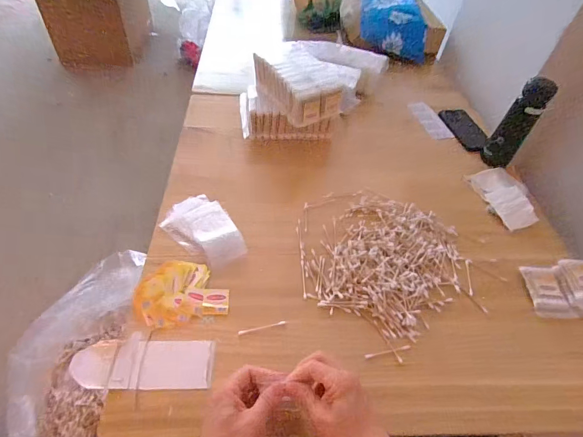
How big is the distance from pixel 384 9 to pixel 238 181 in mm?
716

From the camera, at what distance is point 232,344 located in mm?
505

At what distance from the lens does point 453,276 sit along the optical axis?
574mm

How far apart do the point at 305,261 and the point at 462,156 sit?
1.479ft

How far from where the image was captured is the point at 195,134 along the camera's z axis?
2.514ft

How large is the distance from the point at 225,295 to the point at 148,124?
4.750ft

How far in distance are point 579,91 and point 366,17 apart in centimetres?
61.9

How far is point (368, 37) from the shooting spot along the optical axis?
40.25 inches

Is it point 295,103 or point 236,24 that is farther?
point 236,24

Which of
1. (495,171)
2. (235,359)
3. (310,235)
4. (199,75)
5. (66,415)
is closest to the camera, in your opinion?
(235,359)

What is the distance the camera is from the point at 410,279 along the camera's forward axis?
21.93 inches

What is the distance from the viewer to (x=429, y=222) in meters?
0.64

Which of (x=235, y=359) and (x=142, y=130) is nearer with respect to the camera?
(x=235, y=359)

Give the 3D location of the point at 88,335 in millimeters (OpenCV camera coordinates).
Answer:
(-505, 290, 869)

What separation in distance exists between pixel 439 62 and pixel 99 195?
4.400 ft

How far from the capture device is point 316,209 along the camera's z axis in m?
0.66

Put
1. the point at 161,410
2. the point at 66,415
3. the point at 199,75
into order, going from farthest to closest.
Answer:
1. the point at 199,75
2. the point at 66,415
3. the point at 161,410

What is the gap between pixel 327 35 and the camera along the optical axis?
3.822ft

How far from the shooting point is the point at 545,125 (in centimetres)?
74.2

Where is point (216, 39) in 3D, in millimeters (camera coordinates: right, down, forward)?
(-232, -555, 1085)

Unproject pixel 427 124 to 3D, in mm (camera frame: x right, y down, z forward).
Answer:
(329, -227, 843)

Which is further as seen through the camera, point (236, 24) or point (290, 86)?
point (236, 24)

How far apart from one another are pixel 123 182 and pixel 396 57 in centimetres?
114.2
